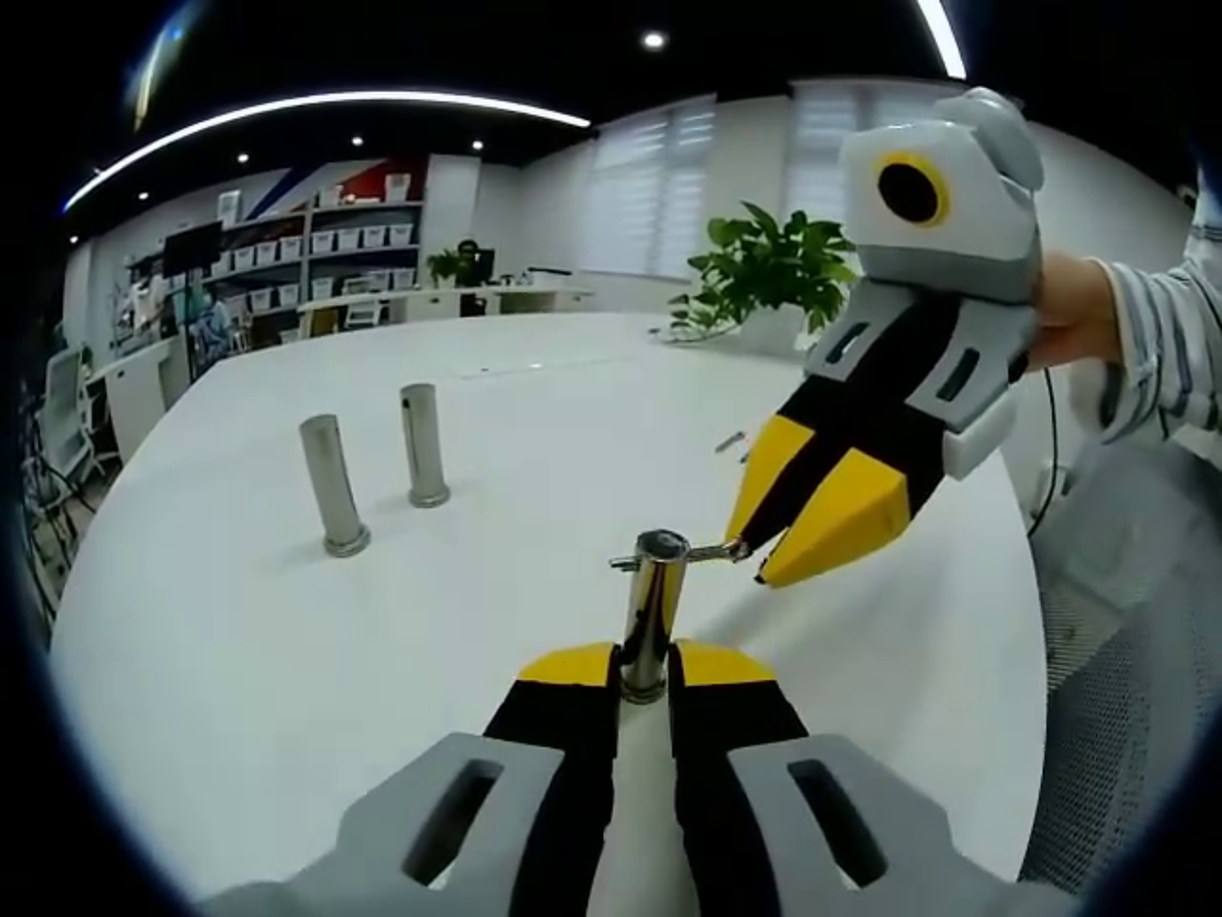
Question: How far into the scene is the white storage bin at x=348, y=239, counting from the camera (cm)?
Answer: About 310.4 cm from the camera.

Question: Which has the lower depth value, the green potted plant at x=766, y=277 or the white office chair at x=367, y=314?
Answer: It looks like the green potted plant is nearer.

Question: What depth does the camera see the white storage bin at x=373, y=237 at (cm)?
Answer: Approximately 331.1 cm.

